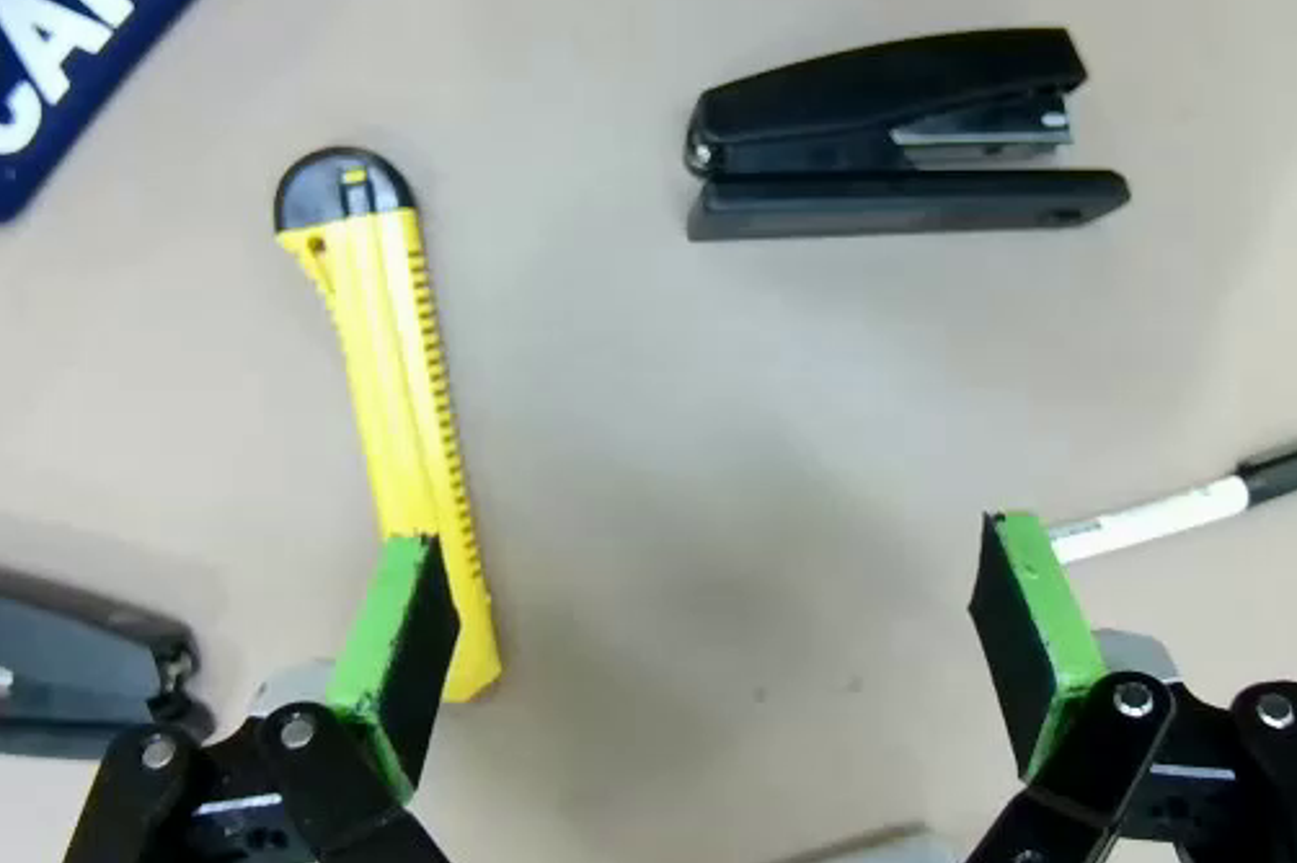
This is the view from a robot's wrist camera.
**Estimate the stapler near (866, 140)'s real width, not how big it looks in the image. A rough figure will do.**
5 centimetres

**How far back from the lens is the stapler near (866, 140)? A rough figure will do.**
24 centimetres

